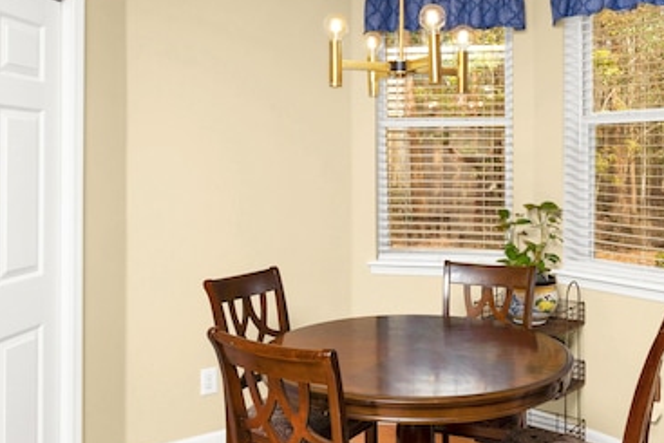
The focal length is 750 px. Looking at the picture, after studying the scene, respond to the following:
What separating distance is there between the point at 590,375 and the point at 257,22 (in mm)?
2386

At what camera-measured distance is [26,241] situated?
2.83 meters

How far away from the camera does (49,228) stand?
2.98 m

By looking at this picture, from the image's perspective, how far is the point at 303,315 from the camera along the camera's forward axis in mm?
3980

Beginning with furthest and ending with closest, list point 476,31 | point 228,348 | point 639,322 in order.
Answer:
point 476,31, point 639,322, point 228,348

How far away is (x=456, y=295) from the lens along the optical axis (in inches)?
157

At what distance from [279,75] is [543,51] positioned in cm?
134

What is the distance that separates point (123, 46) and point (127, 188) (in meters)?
0.62

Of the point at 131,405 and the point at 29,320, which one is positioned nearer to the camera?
the point at 29,320

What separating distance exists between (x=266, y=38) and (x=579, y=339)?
216cm

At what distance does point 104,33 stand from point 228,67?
25.1 inches

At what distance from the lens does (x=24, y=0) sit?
2.79 m

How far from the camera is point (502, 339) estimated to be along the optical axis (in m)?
2.69

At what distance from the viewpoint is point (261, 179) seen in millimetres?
3818

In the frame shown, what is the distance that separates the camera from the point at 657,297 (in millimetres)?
3167

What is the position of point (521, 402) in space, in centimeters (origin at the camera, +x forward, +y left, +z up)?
(207, -54, -52)

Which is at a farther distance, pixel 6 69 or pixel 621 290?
pixel 621 290

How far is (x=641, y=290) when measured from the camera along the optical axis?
3245 mm

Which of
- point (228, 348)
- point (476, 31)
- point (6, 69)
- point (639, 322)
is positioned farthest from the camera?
point (476, 31)

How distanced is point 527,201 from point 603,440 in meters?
1.27

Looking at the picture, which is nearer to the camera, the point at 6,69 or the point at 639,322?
the point at 6,69

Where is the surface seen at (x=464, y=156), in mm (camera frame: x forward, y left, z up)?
(4063, -721, 353)

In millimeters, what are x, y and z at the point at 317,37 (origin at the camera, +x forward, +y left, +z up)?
(4009, 68, 958)
